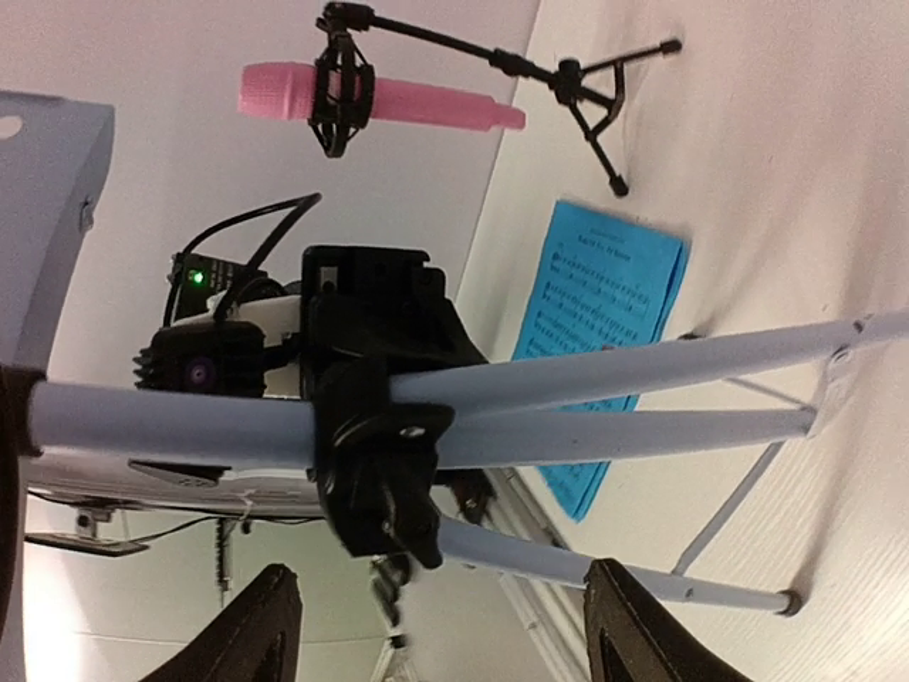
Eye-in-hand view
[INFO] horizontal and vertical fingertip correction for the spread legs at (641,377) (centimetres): right 6.3, then up 1.5
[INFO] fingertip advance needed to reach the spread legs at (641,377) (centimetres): 6.3
